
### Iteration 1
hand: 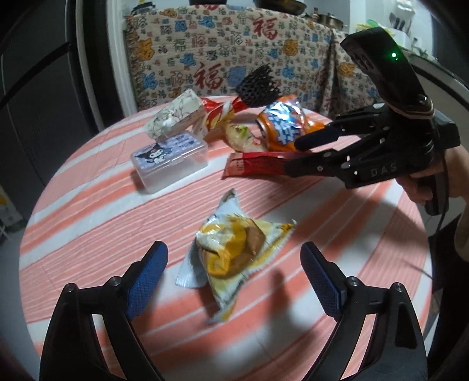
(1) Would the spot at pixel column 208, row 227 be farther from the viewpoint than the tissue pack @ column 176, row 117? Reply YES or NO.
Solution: NO
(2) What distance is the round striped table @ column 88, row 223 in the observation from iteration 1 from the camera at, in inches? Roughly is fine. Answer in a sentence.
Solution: The round striped table @ column 88, row 223 in the observation from iteration 1 sits about 7 inches away.

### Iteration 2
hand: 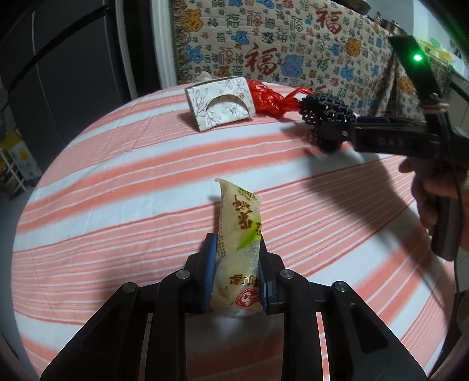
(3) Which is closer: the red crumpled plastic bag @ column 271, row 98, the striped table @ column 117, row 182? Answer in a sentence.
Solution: The striped table is the nearer one.
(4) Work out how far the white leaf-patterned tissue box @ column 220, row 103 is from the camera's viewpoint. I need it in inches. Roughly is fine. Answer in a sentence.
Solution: The depth is 9 inches.
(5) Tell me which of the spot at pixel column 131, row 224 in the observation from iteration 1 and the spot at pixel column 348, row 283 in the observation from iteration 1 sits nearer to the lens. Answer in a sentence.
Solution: It looks like the spot at pixel column 348, row 283 in the observation from iteration 1 is nearer.
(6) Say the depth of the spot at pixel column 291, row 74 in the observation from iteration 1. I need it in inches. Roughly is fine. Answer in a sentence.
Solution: I'd say 28 inches.
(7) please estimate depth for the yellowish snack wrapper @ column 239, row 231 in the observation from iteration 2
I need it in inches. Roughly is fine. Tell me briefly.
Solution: 4 inches from the camera.
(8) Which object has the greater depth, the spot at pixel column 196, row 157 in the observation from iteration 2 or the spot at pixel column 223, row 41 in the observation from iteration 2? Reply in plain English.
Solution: The spot at pixel column 223, row 41 in the observation from iteration 2, I'd say.
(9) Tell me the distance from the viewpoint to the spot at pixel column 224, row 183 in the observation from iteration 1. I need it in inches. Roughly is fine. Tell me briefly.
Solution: Close to 9 inches.
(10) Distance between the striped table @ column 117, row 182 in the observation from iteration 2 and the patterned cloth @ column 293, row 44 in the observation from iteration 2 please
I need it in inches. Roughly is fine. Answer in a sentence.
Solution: I get 27 inches.
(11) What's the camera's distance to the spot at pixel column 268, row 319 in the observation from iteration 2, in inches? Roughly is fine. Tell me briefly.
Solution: Roughly 4 inches.
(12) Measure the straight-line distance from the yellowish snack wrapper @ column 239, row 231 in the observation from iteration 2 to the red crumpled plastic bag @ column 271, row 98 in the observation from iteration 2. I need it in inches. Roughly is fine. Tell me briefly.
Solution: Looks like 9 inches.
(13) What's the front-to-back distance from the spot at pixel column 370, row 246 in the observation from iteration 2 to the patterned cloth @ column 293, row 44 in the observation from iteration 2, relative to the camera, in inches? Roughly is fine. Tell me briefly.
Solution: Something like 13 inches.
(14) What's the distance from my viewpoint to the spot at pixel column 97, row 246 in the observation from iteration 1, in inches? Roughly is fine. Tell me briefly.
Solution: Depth: 6 inches.
